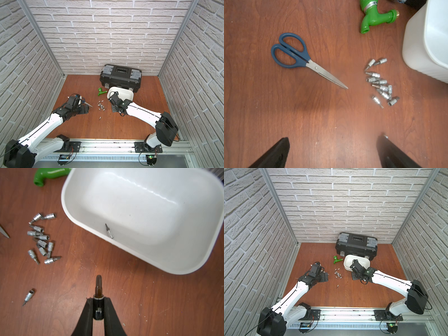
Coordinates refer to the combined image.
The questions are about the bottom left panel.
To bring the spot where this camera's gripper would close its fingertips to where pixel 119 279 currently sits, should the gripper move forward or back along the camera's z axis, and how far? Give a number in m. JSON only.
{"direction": "forward", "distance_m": 0.109}

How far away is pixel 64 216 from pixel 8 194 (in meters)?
0.145

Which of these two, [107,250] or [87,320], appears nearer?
[87,320]

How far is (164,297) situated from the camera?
214 millimetres

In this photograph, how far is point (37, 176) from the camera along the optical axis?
0.587ft

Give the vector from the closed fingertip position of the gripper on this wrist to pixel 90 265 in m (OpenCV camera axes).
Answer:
(-0.035, -0.022, 0.103)

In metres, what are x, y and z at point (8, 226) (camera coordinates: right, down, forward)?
(-0.234, -0.055, 0.181)

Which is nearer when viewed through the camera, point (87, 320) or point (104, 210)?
point (87, 320)

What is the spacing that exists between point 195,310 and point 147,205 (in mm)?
228

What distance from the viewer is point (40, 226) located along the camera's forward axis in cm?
19.0

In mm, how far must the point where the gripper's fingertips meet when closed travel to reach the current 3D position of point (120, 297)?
117

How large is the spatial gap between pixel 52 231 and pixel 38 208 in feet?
0.203

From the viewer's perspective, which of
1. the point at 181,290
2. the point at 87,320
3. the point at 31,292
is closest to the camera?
the point at 87,320

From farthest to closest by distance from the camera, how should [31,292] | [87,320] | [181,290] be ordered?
[181,290], [31,292], [87,320]

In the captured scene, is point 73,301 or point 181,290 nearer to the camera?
point 73,301

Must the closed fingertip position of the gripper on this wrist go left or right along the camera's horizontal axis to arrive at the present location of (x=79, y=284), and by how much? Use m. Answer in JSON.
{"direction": "left", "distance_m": 0.056}

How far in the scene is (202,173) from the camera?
170 millimetres

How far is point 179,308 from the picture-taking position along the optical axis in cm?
21.7

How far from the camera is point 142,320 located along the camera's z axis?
20.4cm

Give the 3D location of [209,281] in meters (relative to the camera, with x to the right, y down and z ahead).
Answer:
(0.201, 0.056, 0.228)

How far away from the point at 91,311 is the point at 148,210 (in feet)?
0.711

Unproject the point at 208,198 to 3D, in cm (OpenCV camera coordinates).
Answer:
(16.2, -8.6, 18.5)

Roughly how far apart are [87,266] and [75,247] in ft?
0.155

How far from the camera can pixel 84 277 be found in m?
0.195

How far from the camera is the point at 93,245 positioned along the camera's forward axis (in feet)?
0.663

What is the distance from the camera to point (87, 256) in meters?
0.199

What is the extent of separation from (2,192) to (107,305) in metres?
0.323
